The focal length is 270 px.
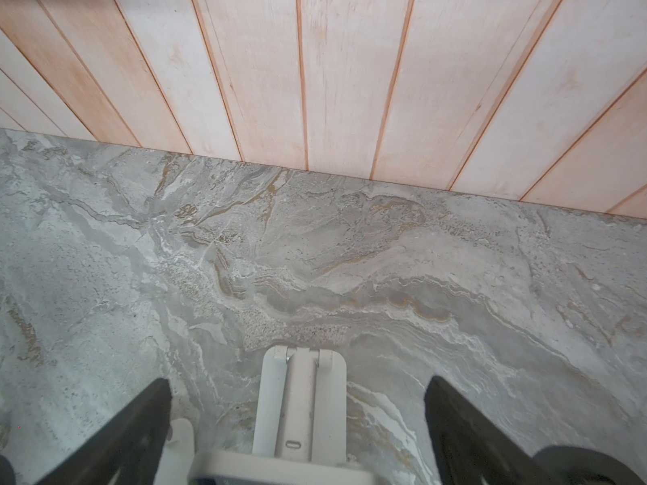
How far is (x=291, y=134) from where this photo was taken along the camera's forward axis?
263mm

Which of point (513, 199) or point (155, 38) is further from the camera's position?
point (513, 199)

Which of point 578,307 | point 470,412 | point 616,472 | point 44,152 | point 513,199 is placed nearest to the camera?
point 470,412

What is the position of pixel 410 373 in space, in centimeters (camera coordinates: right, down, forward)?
(6.7, 9.5, 22.2)

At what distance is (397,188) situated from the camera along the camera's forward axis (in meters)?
0.290

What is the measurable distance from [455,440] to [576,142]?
0.241 meters

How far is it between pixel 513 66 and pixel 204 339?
0.969ft

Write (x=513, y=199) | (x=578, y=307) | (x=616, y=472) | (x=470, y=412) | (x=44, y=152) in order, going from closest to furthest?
(x=470, y=412) → (x=616, y=472) → (x=578, y=307) → (x=513, y=199) → (x=44, y=152)

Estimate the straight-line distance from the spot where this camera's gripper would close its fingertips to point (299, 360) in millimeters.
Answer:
111

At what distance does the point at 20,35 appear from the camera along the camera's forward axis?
0.217 metres

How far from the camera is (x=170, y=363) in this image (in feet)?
0.730

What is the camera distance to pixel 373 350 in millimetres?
228

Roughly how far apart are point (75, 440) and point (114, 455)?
8.81 inches

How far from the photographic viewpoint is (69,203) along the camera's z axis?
0.287m

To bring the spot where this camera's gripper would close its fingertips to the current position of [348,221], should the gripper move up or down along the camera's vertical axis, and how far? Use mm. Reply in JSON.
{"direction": "up", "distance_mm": 69}

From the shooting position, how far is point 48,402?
20.9 centimetres

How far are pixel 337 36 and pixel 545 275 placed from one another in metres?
0.249

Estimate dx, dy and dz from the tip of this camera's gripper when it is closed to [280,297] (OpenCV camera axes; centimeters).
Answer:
(-2.9, -0.2, 15.0)

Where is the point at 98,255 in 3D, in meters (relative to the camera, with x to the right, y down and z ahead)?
(-0.234, 0.012, 0.261)

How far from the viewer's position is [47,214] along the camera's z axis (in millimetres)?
282

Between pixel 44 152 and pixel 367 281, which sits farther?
pixel 44 152

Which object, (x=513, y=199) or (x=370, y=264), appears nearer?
(x=370, y=264)

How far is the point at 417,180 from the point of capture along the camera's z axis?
285 millimetres

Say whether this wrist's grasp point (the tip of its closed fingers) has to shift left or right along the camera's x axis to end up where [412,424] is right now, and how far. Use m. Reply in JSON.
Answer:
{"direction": "right", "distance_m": 0.074}

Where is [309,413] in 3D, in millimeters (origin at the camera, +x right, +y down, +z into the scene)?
(-10, 102, 176)

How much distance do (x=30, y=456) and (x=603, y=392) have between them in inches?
17.13

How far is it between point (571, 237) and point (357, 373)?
22.4cm
